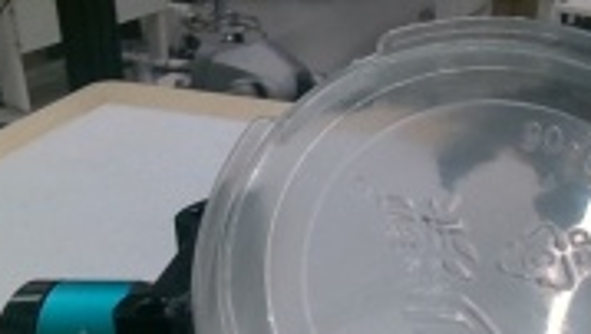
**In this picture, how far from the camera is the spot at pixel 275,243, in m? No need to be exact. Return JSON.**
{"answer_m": 0.09}

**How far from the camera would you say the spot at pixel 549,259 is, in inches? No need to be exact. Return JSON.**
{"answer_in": 3}

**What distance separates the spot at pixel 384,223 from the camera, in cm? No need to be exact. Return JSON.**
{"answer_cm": 9}

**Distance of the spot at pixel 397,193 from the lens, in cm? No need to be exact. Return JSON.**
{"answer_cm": 9}

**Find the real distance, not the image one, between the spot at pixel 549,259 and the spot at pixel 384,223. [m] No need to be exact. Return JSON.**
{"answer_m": 0.02}

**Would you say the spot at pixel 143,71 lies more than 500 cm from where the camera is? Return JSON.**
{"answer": false}

